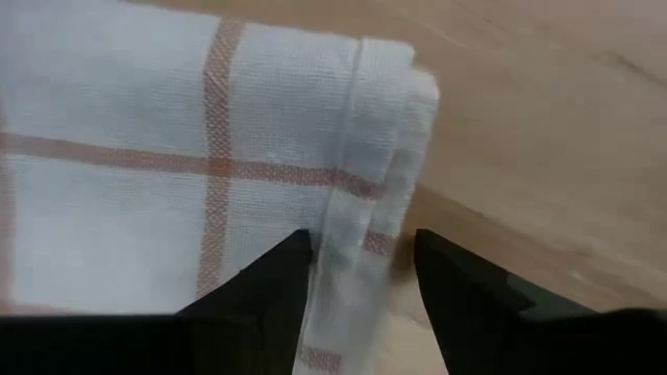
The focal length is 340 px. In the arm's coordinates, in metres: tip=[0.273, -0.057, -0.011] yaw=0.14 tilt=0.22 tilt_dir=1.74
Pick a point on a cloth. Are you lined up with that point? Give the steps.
Cloth: at (206, 133)
Spot straight below the gripper: (366, 246)
Error right in the image ~ -0.051 m
Error up in the image ~ 0.035 m
Image right, in the arm's axes = (cos(yaw), sin(yaw)) = (cos(0.14), sin(0.14)) = (0.990, 0.140)
Image up, in the arm's axes = (-sin(yaw), cos(yaw)) = (-0.140, 0.990)
Move = error right * image right + error up * image up = -0.051 * (0.990, 0.140) + 0.035 * (-0.140, 0.990) = (-0.055, 0.028) m
Goal = tip + move = (0.273, -0.057) + (-0.055, 0.028) = (0.218, -0.029) m
Length of the move = sqrt((-0.055)**2 + 0.028**2) = 0.062 m
Lined up (within 0.02 m)? 0.062 >= 0.02, so no
